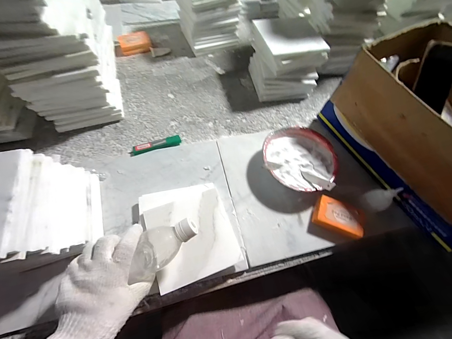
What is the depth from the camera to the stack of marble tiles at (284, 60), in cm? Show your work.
Edge pixels: (289, 18), (289, 100)
True span parallel to the image plane: about 23.6 cm
Span in the image = 100 - 18 = 82 px
Focal length: about 210 px
Distance from the camera = focal length * true span / span in the image = 210 * 23.6 / 82 = 60.4 cm
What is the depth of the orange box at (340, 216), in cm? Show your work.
Edge pixels: (313, 210), (364, 231)
True span parallel to the image plane: about 11.6 cm
Span in the image = sqrt((364 - 313)^2 + (231 - 210)^2) = 55 px
Distance from the camera = focal length * true span / span in the image = 210 * 11.6 / 55 = 44.3 cm
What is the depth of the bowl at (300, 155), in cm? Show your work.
Edge pixels: (263, 159), (337, 159)
True span parallel to the image plane: about 17.6 cm
Span in the image = 337 - 263 = 74 px
Distance from the camera = focal length * true span / span in the image = 210 * 17.6 / 74 = 49.9 cm
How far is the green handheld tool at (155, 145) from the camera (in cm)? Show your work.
Edge pixels: (131, 151), (181, 139)
True span parallel to the image plane: about 12.7 cm
Span in the image = sqrt((181 - 131)^2 + (151 - 139)^2) = 51 px
Distance from the camera = focal length * true span / span in the image = 210 * 12.7 / 51 = 52.3 cm
